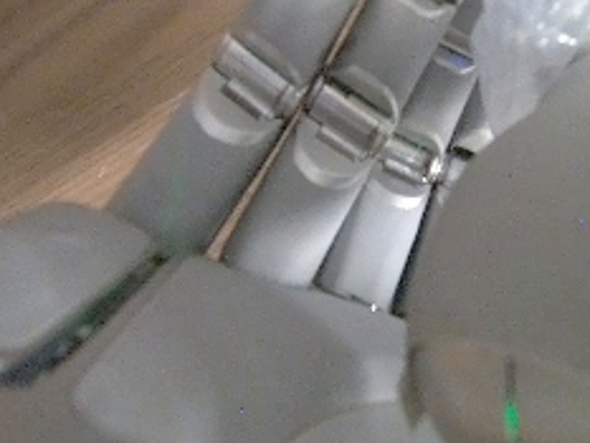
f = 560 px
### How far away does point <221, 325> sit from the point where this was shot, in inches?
2.8 in

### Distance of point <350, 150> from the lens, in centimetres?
9.5 cm

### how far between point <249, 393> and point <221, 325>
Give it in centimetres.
0.9 cm

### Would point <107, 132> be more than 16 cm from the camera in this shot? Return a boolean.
True

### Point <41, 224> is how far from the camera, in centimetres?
7.8 cm

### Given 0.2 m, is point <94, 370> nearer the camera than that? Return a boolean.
True

